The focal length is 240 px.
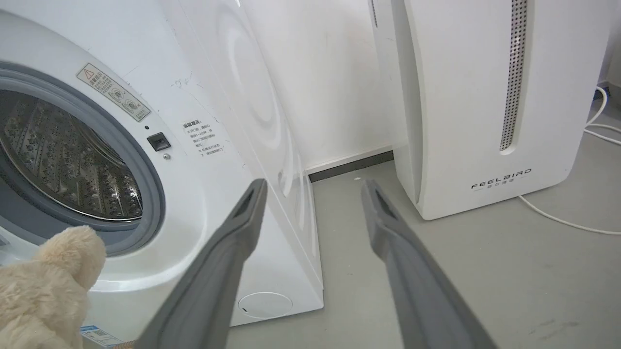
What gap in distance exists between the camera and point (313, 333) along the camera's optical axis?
0.516 metres

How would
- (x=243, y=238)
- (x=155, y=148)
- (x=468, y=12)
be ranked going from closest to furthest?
(x=243, y=238) < (x=155, y=148) < (x=468, y=12)

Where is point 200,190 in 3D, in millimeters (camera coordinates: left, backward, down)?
(155, -339, 26)

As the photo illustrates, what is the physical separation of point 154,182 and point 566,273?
0.773m

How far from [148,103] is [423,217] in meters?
0.647

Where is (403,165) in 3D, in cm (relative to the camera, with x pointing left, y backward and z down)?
(-25.9, -65.7, -2.0)

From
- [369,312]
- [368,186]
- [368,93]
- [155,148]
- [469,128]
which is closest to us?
[368,186]

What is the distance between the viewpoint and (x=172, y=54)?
0.244m

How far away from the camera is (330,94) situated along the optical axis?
31.45 inches

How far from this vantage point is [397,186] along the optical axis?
2.645ft

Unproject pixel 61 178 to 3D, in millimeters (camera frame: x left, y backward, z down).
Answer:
(543, -502, 13)

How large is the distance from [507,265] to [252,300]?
0.549 meters

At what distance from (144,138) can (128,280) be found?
1.096 feet

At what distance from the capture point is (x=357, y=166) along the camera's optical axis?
0.946m

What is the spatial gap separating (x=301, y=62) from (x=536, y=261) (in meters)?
0.782

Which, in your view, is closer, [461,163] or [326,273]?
[461,163]

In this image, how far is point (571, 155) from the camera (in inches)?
20.94

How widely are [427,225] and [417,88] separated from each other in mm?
373

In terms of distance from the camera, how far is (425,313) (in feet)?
0.201

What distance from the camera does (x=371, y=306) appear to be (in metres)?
0.525

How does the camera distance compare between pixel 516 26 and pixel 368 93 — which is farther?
pixel 368 93

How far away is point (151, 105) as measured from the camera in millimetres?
270

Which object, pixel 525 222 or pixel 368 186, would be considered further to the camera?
pixel 525 222
